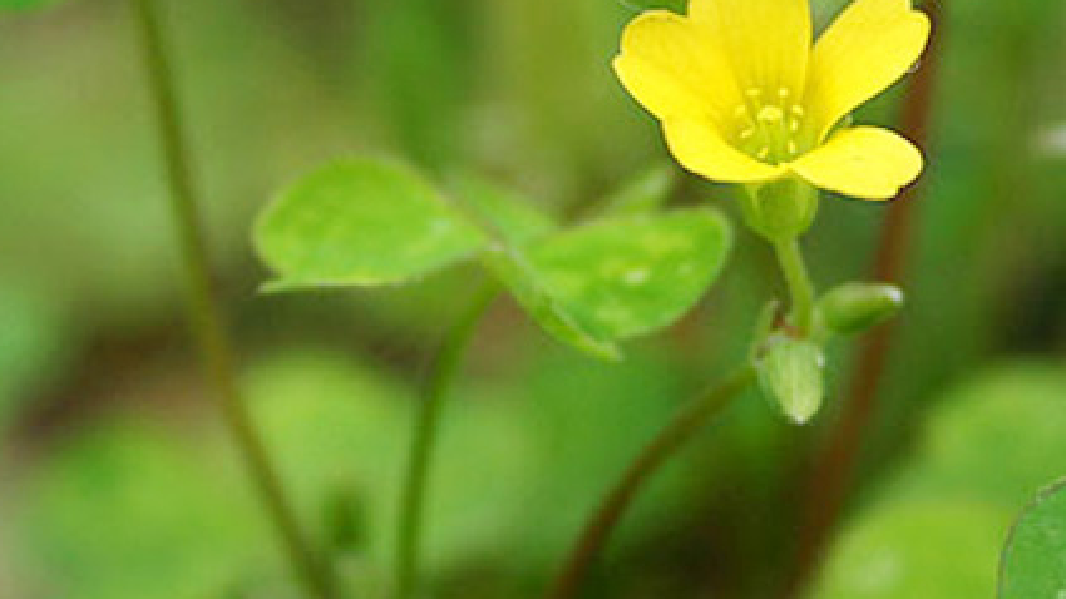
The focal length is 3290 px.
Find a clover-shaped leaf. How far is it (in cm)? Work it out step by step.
Pixel: (492, 239)
Opposite edges: (262, 214), (708, 279)
Size in pixels = √((708 - 262)² + (279 - 214)²) = 451 px
True size ≈ 1.4 cm
Distance from the camera = focal length × true size / size in pixels = 3290 × 1.4 / 451 = 10.2 cm
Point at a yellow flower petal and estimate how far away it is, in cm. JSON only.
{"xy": [861, 56], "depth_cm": 9.9}
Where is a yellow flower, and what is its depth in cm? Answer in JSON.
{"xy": [773, 81], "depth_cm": 10.2}
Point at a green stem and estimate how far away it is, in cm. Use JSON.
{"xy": [811, 520], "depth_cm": 12.5}
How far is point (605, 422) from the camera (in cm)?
14.4
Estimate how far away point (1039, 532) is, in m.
0.10
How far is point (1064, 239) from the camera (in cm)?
16.2
